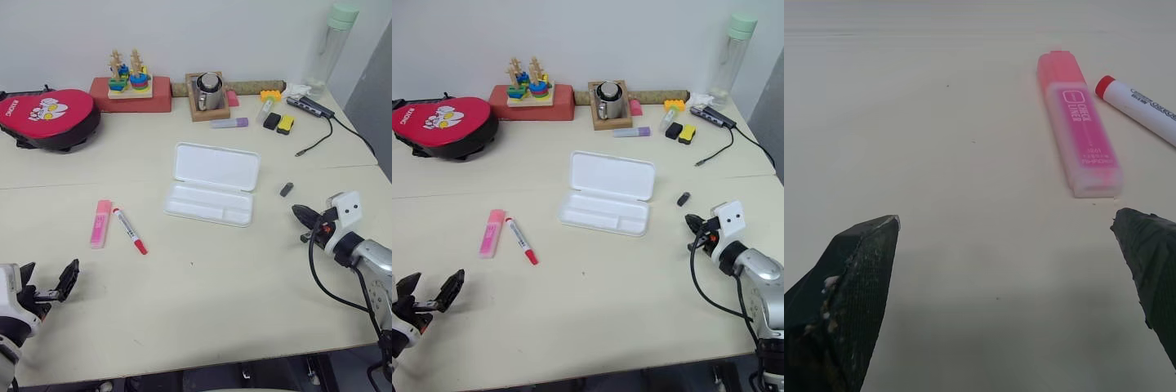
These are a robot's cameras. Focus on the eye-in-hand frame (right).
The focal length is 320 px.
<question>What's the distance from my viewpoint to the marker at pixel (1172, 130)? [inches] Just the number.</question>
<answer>6.7</answer>
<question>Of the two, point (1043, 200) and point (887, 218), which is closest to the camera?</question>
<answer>point (887, 218)</answer>
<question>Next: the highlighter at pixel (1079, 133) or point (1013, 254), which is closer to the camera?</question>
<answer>point (1013, 254)</answer>
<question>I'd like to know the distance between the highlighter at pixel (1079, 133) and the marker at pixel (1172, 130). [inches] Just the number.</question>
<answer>2.2</answer>
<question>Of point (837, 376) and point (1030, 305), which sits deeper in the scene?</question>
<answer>point (1030, 305)</answer>
